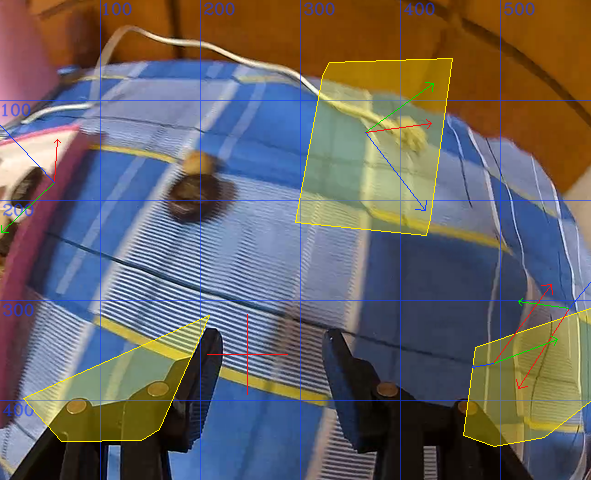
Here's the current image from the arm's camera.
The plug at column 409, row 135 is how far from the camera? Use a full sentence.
The z-distance from the camera to the plug at column 409, row 135 is 27.9 cm.
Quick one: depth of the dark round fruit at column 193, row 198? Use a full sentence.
The range from the camera to the dark round fruit at column 193, row 198 is 19.4 cm.
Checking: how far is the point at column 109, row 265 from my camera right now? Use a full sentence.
The camera sees the point at column 109, row 265 at a depth of 17.7 cm.
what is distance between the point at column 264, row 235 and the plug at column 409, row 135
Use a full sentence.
A string stretched from the point at column 264, row 235 to the plug at column 409, row 135 would measure 19.9 cm.
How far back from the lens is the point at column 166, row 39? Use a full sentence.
The z-distance from the camera to the point at column 166, row 39 is 28.1 cm.
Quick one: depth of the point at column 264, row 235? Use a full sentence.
From the viewpoint of this photo, the point at column 264, row 235 is 21.0 cm away.
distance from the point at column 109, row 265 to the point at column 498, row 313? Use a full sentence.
As the crow flies, the point at column 109, row 265 to the point at column 498, row 313 is 32.4 cm.
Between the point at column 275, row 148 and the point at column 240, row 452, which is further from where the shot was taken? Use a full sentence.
Comparing the point at column 275, row 148 and the point at column 240, row 452, the more distant object is the point at column 275, row 148.
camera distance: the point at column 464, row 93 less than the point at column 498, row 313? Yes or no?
No
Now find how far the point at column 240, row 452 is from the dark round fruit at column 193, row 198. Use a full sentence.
The segment joining the dark round fruit at column 193, row 198 and the point at column 240, row 452 has a length of 17.3 cm.
